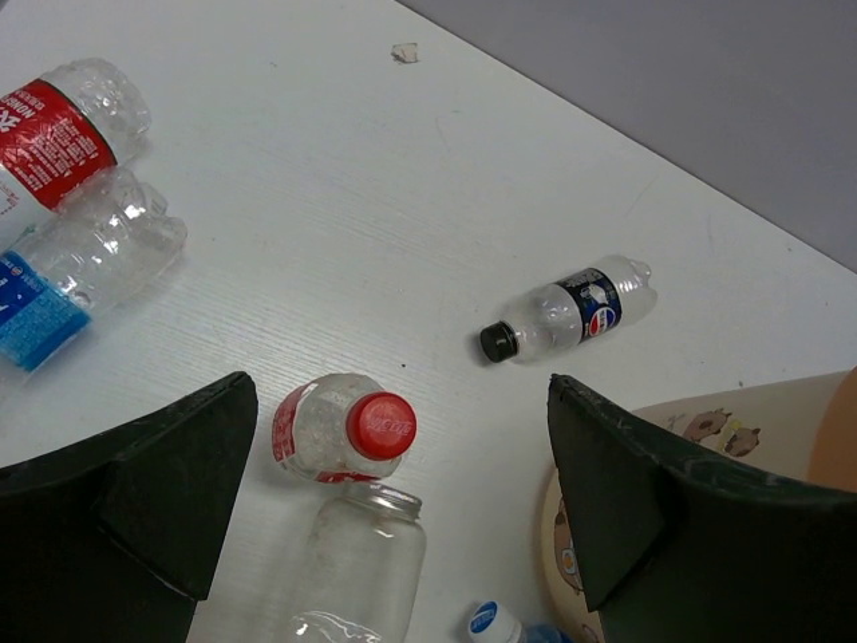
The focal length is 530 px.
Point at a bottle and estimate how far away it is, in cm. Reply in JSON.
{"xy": [557, 315], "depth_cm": 41.3}
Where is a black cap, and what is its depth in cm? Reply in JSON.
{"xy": [498, 340], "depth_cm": 41.0}
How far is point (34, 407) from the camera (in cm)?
31.4
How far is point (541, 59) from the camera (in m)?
0.51
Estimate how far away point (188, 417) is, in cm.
10.7
